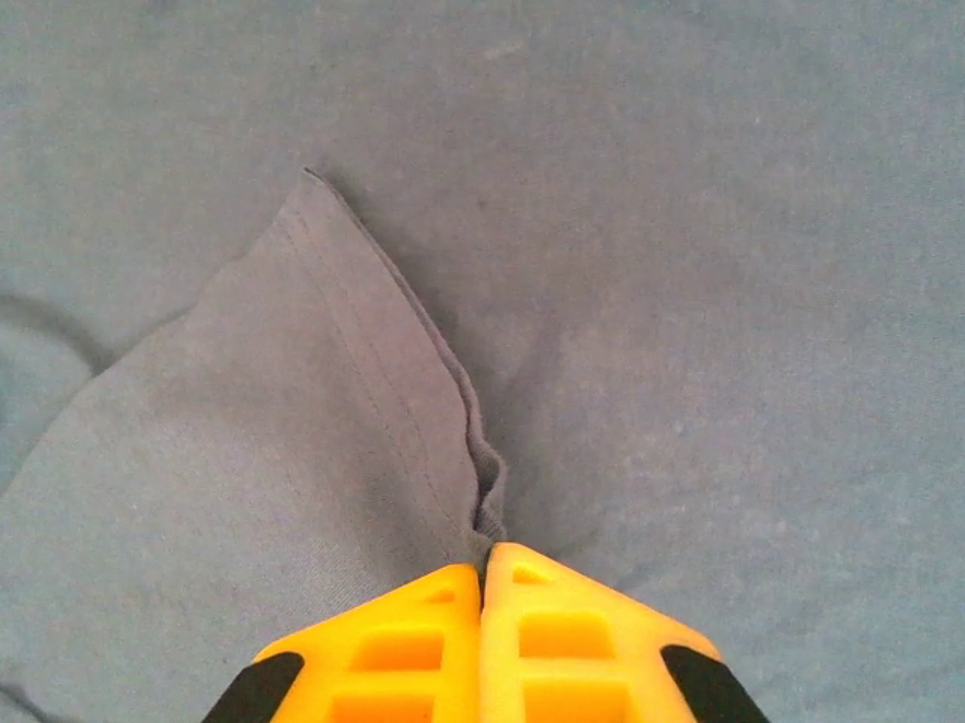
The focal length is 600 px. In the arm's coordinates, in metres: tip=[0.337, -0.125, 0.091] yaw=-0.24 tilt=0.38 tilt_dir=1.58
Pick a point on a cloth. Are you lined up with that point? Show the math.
Cloth: at (282, 460)
Spot straight below the gripper: (512, 459)
Gap right in the picture ~ -0.067 m
Gap up in the picture ~ 0.000 m
Picture right, in the arm's axes = (cos(yaw), sin(yaw)) = (cos(-0.24), sin(-0.24)) = (0.971, -0.238)
Picture up, in the arm's axes = (-sin(yaw), cos(yaw)) = (0.238, 0.971)
Move = gap right * picture right + gap up * picture up = -0.067 * (0.971, -0.238) + 0.000 * (0.238, 0.971) = (-0.065, 0.016) m
Goal = tip + move = (0.337, -0.125) + (-0.065, 0.016) = (0.272, -0.109) m
Distance to move = sqrt((-0.065)**2 + 0.016**2) = 0.067 m
Lined up (within 0.02 m)? 0.067 >= 0.02, so no
